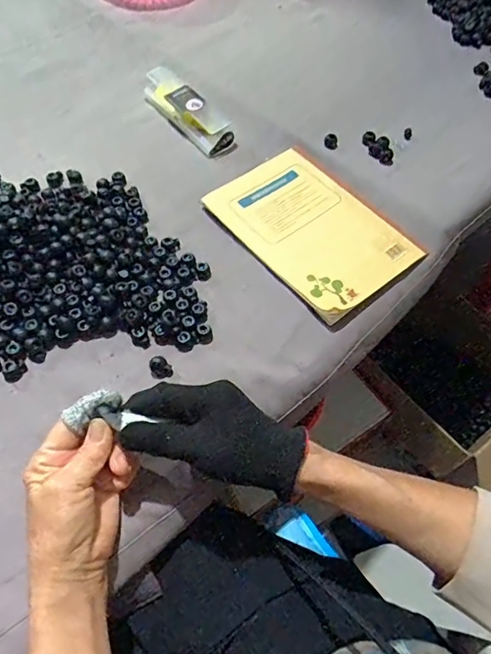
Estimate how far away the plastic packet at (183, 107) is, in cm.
60.5
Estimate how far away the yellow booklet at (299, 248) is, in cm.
50.5
